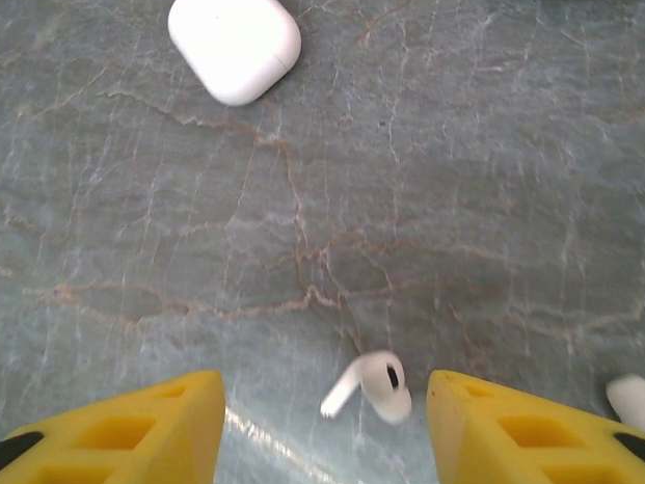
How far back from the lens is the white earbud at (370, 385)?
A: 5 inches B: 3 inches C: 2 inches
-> A
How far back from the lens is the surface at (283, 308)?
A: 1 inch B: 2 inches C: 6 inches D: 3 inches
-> C
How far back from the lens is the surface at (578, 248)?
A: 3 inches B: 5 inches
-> B
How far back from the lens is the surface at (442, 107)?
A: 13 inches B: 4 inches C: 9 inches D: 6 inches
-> D
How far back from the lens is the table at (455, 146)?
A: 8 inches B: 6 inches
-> B
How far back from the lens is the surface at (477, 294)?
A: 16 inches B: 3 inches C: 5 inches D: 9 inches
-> C
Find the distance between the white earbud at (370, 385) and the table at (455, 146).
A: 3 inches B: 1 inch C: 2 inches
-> A
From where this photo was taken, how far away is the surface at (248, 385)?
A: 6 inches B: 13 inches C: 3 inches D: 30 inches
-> A
